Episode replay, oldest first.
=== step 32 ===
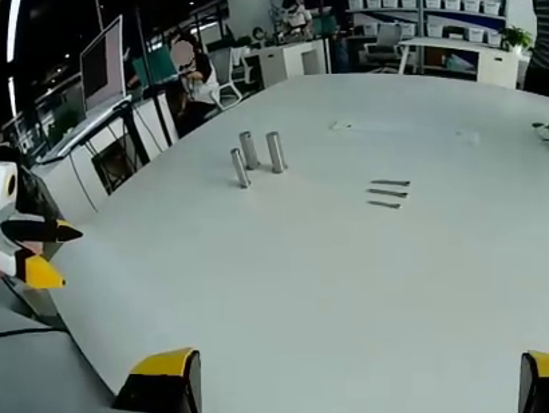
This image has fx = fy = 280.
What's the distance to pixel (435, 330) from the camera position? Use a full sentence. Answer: Looking through the camera, pixel (435, 330) is about 18.7 cm away.
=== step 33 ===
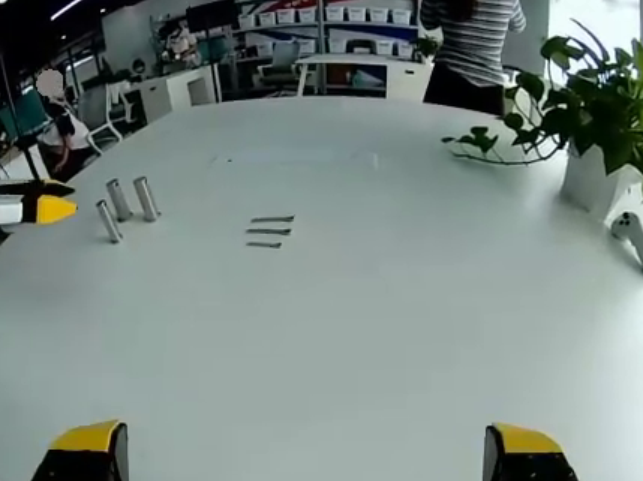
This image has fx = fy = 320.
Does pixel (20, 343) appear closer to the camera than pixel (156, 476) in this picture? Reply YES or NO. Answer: NO
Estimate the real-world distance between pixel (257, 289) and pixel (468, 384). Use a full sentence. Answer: The Euclidean distance from pixel (257, 289) to pixel (468, 384) measures 20.6 cm.
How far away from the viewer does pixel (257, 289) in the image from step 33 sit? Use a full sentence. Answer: Pixel (257, 289) in the image from step 33 is at a depth of 29.5 cm.
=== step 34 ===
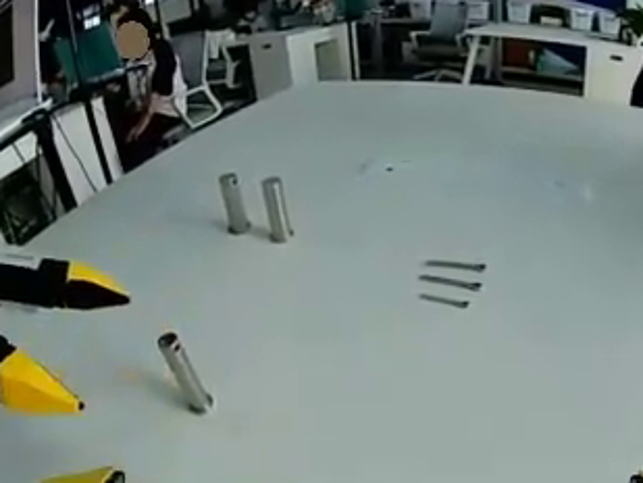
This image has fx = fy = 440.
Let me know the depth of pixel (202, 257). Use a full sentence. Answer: Along the camera's viewing axis, pixel (202, 257) is 45.7 cm out.
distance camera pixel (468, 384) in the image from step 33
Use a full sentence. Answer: Pixel (468, 384) in the image from step 33 is at a depth of 21.0 cm.
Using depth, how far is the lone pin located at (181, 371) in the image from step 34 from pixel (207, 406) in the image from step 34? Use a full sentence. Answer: The direct distance between the lone pin located at (181, 371) in the image from step 34 and pixel (207, 406) in the image from step 34 works out to 3.7 cm.
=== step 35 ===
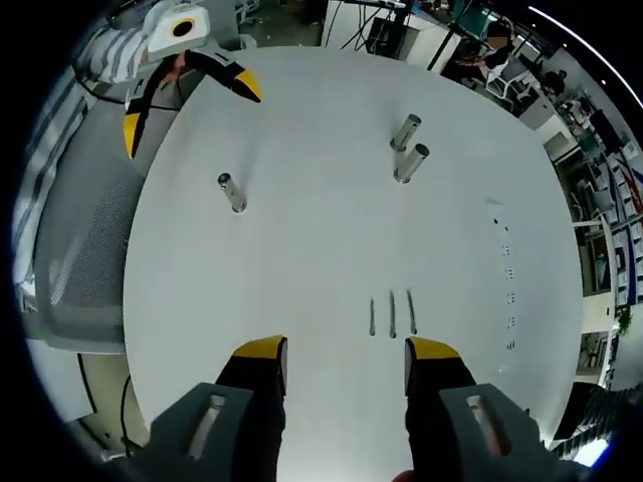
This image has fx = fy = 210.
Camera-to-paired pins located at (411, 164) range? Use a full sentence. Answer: Along the camera's viewing axis, the paired pins located at (411, 164) are 24.0 cm out.
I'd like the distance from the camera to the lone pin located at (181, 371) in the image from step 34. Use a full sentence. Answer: The scene depth at the lone pin located at (181, 371) in the image from step 34 is 26.1 cm.
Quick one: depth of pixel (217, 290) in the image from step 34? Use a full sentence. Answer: Looking through the camera, pixel (217, 290) in the image from step 34 is about 40.2 cm away.
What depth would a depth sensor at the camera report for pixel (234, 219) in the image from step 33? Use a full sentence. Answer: The distance between the lens and pixel (234, 219) in the image from step 33 is 39.9 cm.
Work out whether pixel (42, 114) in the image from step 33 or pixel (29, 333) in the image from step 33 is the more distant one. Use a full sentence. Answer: Between pixel (42, 114) in the image from step 33 and pixel (29, 333) in the image from step 33, the one lying at greater depth is pixel (42, 114) in the image from step 33.
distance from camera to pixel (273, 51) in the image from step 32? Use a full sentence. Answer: Pixel (273, 51) in the image from step 32 sits 335.6 cm from the camera.
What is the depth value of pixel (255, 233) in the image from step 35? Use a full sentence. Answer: The estimated depth of pixel (255, 233) in the image from step 35 from the camera is 22.9 cm.
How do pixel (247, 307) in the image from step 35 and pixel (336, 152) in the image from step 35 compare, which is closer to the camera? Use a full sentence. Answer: Between pixel (247, 307) in the image from step 35 and pixel (336, 152) in the image from step 35, the one more in the foreground is pixel (247, 307) in the image from step 35.
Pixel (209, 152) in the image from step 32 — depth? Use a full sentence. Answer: From the lens, pixel (209, 152) in the image from step 32 is about 62.9 cm away.
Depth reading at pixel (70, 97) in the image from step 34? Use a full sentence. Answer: Pixel (70, 97) in the image from step 34 appears at a camera distance of 188.6 cm.
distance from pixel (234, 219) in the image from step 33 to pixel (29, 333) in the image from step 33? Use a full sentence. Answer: The distance of pixel (234, 219) in the image from step 33 from pixel (29, 333) in the image from step 33 is about 30.5 cm.
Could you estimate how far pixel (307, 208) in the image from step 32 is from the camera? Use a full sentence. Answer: The scene depth at pixel (307, 208) in the image from step 32 is 36.6 cm.
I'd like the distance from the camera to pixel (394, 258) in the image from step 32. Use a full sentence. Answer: From where the picture was taken, pixel (394, 258) in the image from step 32 is about 26.3 cm away.
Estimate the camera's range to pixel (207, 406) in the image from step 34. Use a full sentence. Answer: Pixel (207, 406) in the image from step 34 appears at a camera distance of 28.0 cm.
